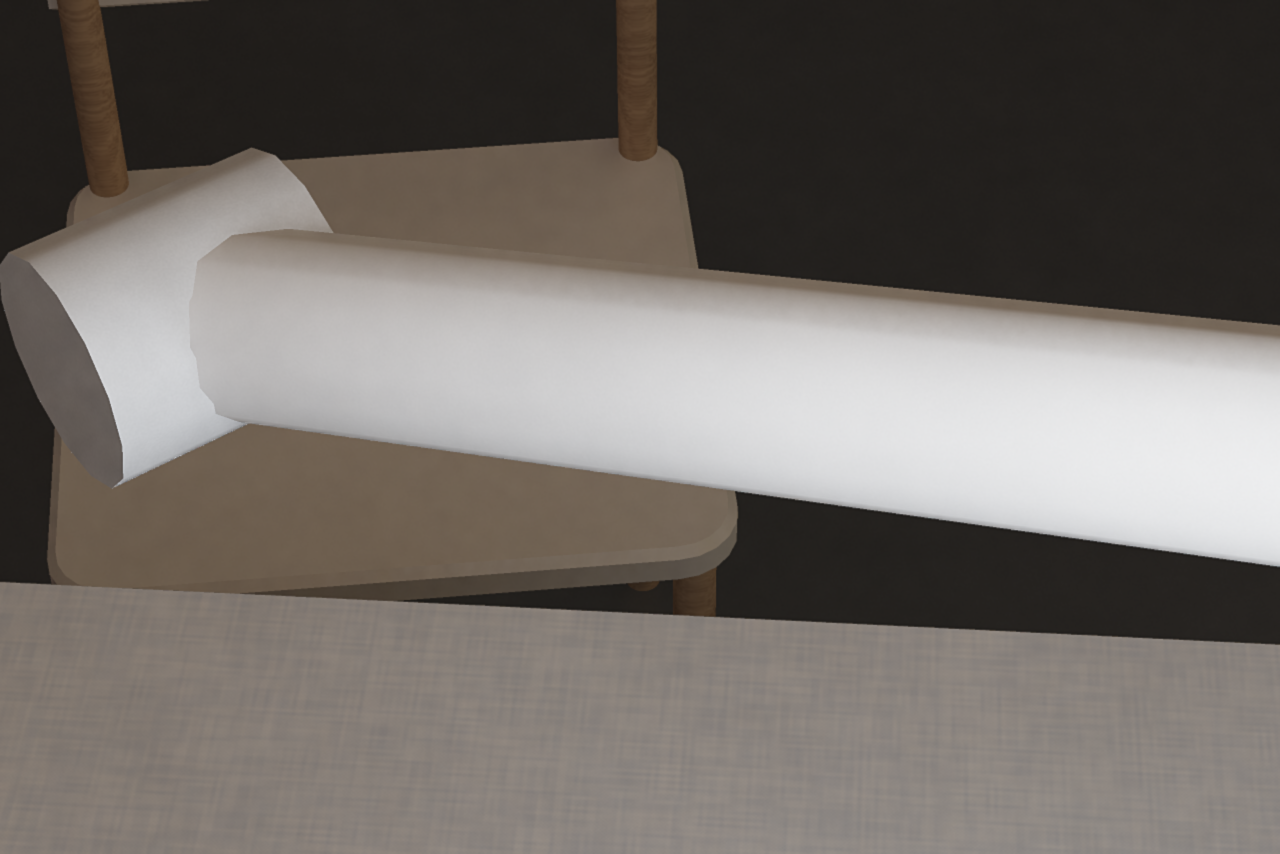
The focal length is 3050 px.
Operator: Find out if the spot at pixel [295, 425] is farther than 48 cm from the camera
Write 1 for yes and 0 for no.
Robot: 1
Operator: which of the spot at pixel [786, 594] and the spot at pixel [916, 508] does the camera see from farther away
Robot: The spot at pixel [786, 594]
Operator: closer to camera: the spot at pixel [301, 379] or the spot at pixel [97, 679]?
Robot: The spot at pixel [301, 379]
